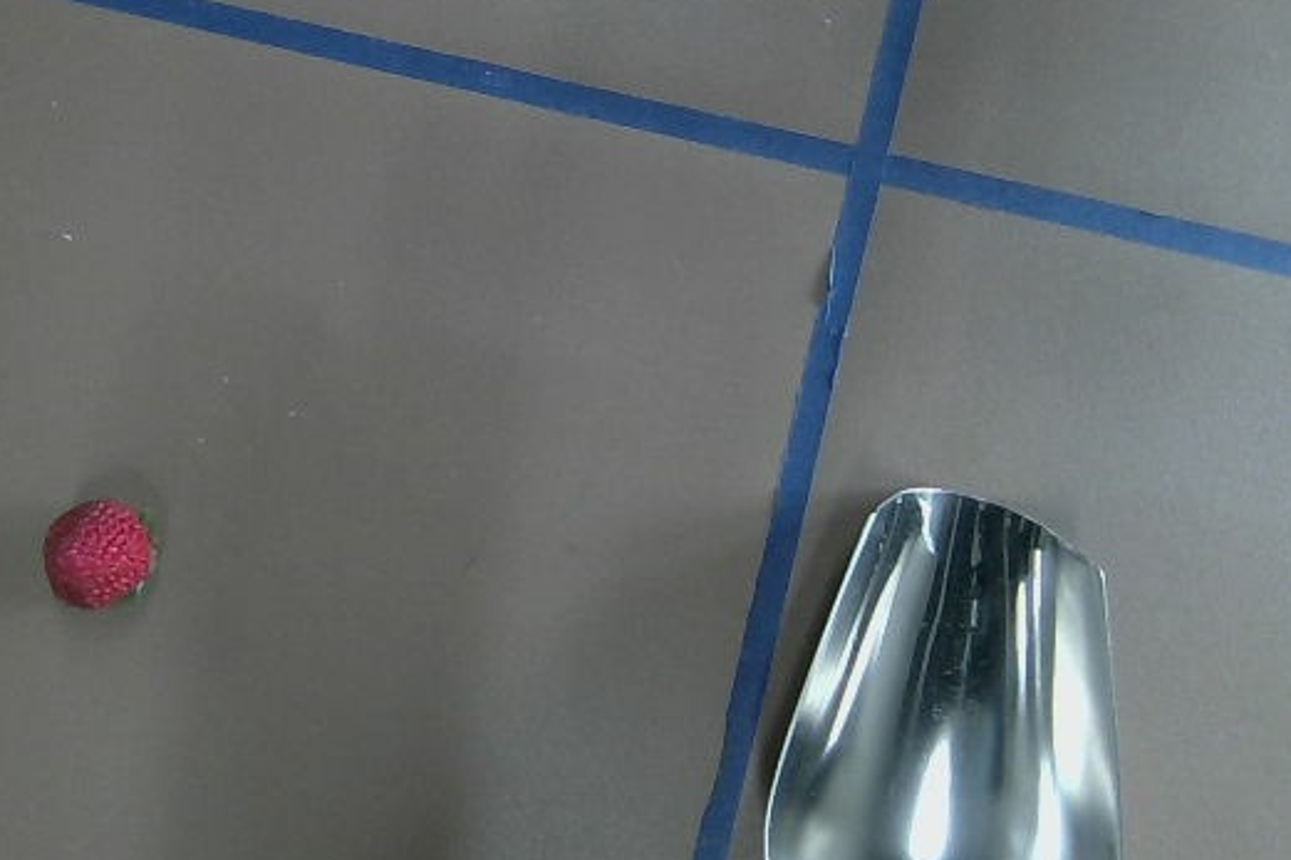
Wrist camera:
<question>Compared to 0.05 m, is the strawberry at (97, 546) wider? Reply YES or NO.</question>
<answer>NO</answer>
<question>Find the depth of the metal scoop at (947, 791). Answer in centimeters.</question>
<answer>33.2 cm</answer>
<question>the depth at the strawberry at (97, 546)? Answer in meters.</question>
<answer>0.334 m</answer>
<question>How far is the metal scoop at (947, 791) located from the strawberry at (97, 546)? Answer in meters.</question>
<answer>0.257 m</answer>
